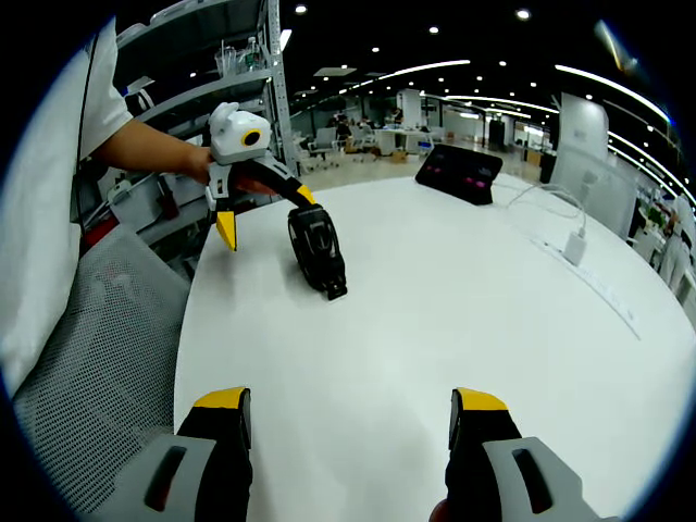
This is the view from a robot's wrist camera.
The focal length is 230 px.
### Which would the camera see as farther away: the surface at (240,184) or the surface at (439,132)?
The surface at (439,132)

### Next: the surface at (237,409) or the surface at (227,283), which is closer to the camera?
The surface at (237,409)

### Is the surface at (423,308) or the surface at (487,260) the nearer one?
The surface at (423,308)

### Less than 10 cm between the lens and the surface at (486,290)?
No

### From the surface at (423,308), how far is the surface at (237,409)? Give it in centimeters.
20.6 cm

### Next, the distance between the surface at (227,283) and the surface at (486,290). Give it in centimeters.
35.0 cm

### how far is the surface at (439,132) from the surface at (240,184) in real life
Give it in centimeters.
553.3 cm

